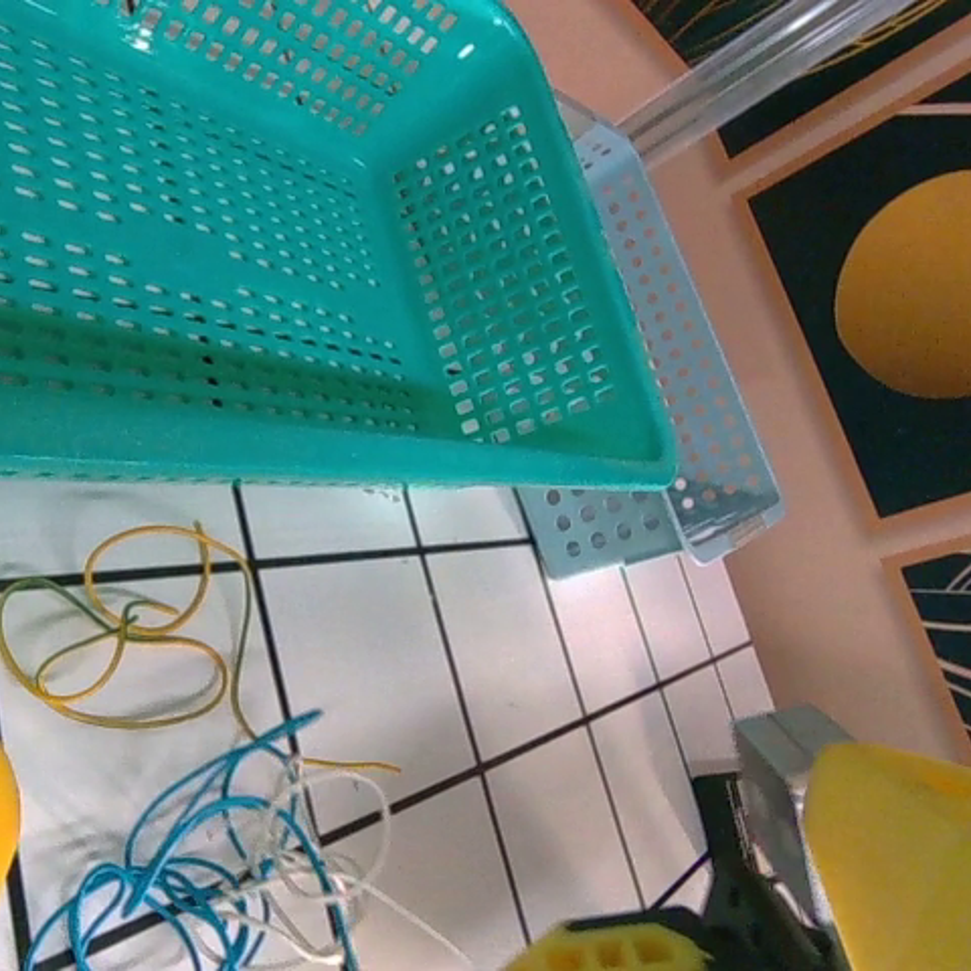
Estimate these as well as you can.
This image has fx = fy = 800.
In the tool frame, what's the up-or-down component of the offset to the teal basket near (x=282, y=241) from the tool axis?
Up 1.1 centimetres.
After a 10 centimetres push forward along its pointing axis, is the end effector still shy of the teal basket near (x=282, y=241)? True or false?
True.
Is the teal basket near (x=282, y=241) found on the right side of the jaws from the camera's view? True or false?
False.
